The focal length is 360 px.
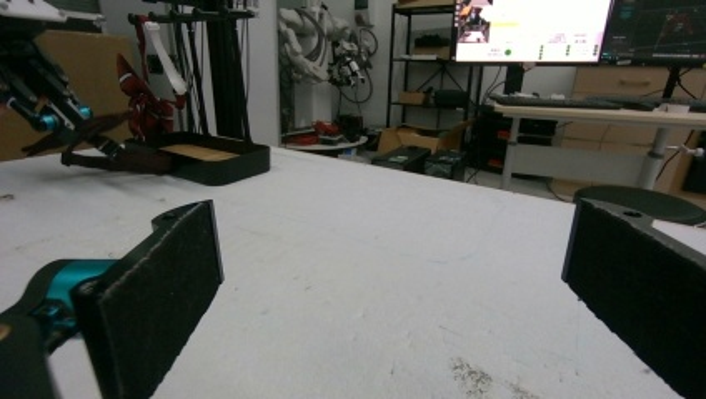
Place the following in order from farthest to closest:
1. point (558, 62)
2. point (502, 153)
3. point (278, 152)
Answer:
1. point (502, 153)
2. point (558, 62)
3. point (278, 152)

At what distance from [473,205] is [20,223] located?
1.364 ft

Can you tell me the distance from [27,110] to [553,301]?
1.593 ft

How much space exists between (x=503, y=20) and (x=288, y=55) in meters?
1.64

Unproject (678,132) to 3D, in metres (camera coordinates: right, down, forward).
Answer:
(1.743, -0.356, 1.925)

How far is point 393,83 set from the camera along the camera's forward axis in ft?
11.08

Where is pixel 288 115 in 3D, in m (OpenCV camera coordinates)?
(-0.549, -0.710, 3.094)

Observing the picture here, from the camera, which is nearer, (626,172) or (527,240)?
(527,240)

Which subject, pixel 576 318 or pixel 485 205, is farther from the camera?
pixel 485 205

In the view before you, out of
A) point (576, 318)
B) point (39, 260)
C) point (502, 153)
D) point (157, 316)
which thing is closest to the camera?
point (157, 316)

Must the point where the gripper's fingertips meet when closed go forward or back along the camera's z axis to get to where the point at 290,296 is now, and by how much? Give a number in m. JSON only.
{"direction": "forward", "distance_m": 0.111}

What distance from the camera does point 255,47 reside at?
7.190ft

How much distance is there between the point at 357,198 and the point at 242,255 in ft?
0.49

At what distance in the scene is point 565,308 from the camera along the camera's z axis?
0.22m

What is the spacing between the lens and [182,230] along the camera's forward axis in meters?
0.08

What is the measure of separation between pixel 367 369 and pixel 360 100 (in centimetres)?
354.3

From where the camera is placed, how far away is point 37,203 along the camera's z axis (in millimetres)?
351

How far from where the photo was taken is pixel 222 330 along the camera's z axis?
194 mm

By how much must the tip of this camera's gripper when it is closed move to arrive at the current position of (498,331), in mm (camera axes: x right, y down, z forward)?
(71, 67, 85)

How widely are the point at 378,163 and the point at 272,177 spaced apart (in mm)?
1284

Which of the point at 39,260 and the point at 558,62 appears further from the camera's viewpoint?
the point at 558,62

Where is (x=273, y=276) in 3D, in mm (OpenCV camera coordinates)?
(-53, 53, 243)

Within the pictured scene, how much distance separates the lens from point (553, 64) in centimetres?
152.4

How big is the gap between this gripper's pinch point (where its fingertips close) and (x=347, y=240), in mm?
186

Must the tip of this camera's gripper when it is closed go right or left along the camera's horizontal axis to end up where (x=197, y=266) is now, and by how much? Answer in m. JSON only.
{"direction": "left", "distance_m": 0.045}

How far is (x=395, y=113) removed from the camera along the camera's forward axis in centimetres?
345.4

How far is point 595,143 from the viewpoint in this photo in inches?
83.36
